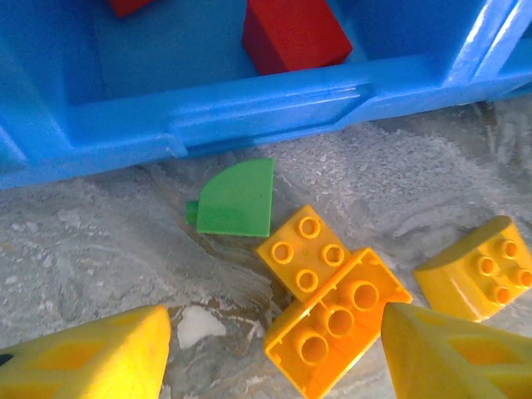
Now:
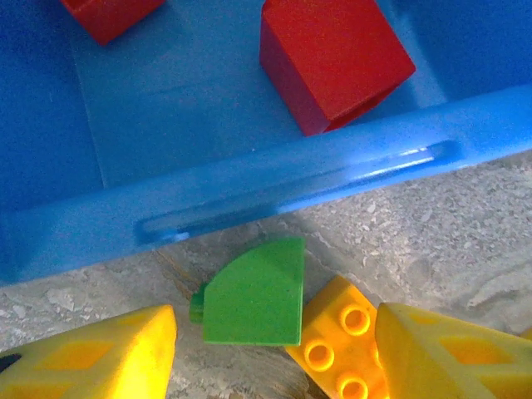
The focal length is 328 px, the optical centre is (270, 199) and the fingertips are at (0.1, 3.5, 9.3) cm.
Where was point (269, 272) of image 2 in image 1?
[247, 179]
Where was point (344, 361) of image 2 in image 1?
[301, 258]
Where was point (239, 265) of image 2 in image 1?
[225, 174]
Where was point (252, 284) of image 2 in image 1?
[234, 188]
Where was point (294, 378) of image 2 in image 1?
[261, 288]
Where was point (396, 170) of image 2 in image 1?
[338, 114]
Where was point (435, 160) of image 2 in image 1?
[360, 97]
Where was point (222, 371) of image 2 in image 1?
[203, 281]
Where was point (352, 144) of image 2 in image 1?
[307, 79]
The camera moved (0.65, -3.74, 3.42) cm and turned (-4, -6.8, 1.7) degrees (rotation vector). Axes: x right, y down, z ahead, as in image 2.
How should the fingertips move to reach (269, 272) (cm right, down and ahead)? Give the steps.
Same point in image 1: (247, 179)
Lens distortion: small
Without the rotation = (247, 179) rotated by (4, 6.8, -1.7) degrees = (285, 156)
Shift in y = 156 - 272 = -116 px
Pixels from centre = 156 - 199 = -43 px
Depth = (focal length * move down - pixels from centre * move ahead) / shift = (328 * (-3.74) - (-43) * 3.42) / (-116) = (-1226.72 - (-147.06)) / (-116) = -1079.66 / (-116) = 9.3 cm
Right of the camera = (x - centre x) * depth / focal length = (269 - 270) * 9.3 / 328 = 0.0 cm
Down from the camera = (y - centre y) * depth / focal length = (272 - 199) * 9.3 / 328 = 2.1 cm
From the fingertips = (right, down, depth) - fingertips = (0.0, 2.1, 9.3) - (0.1, 3.5, 9.3) = (-0.1, -1.4, 0.0) cm
Between the fingers? maybe
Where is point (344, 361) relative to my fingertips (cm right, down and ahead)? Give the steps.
Same point in image 1: (301, 258)
Lens distortion: small
Without the rotation = (301, 258) rotated by (4, 6.8, -1.7) degrees = (342, 234)
Shift in y = 234 - 361 = -127 px
Pixels from centre = 234 - 199 = 35 px
Depth = (focal length * move down - pixels from centre * move ahead) / shift = (328 * (-3.74) - 35 * 3.42) / (-127) = (-1226.72 - 119.7) / (-127) = -1346.42 / (-127) = 10.6 cm
Right of the camera = (x - centre x) * depth / focal length = (344 - 270) * 10.6 / 328 = 2.4 cm
Down from the camera = (y - centre y) * depth / focal length = (361 - 199) * 10.6 / 328 = 5.2 cm
From the fingertips = (right, down, depth) - fingertips = (2.4, 5.2, 10.6) - (0.1, 3.5, 9.3) = (2.3, 1.7, 1.3) cm
Between the fingers? no
